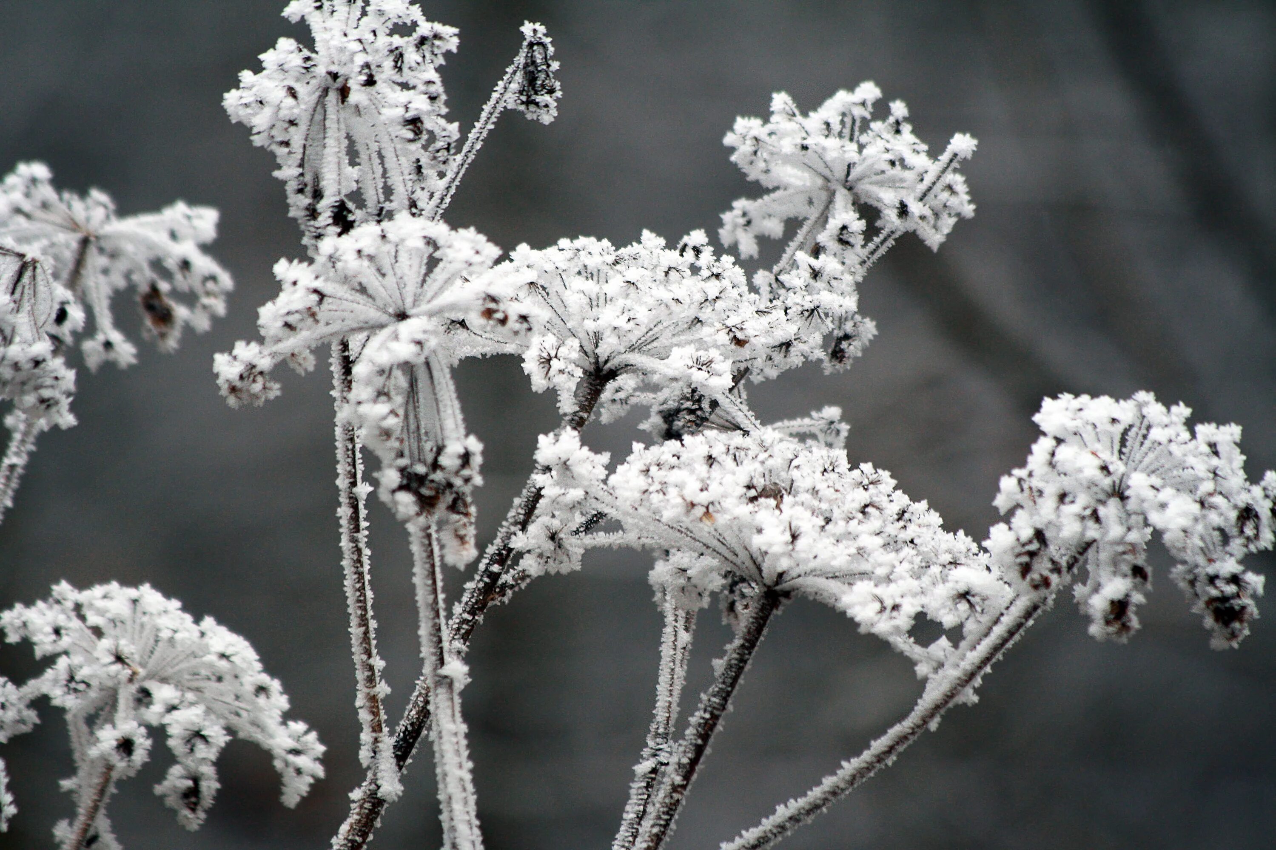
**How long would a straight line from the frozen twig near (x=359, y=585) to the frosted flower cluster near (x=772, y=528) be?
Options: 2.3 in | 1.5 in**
2.3 in

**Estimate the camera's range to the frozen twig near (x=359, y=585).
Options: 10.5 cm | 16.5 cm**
16.5 cm

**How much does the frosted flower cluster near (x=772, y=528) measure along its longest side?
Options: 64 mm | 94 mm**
64 mm

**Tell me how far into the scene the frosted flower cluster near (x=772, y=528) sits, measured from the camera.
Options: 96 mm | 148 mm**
148 mm

